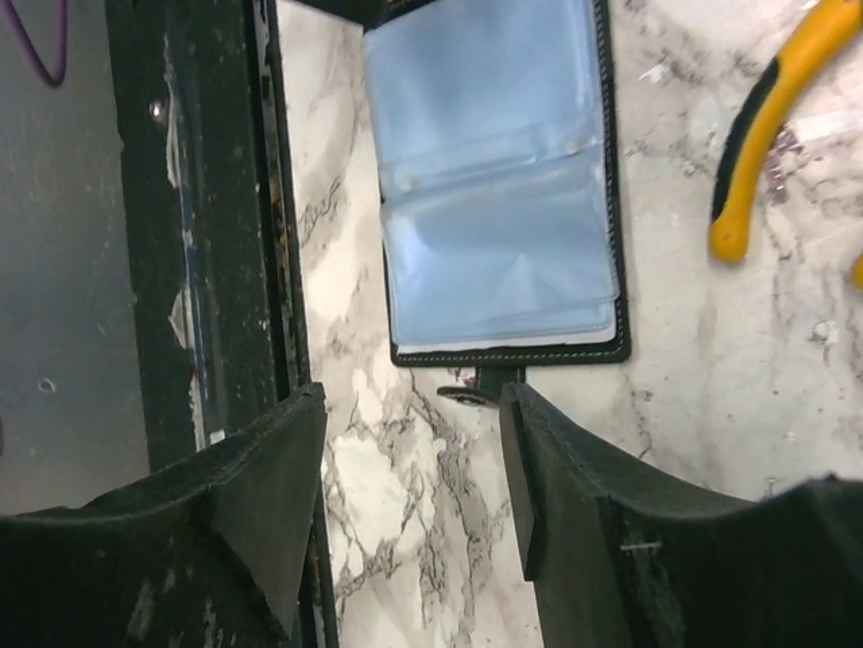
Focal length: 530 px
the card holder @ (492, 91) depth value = 0.207 m
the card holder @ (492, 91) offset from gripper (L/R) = 0.029 m right
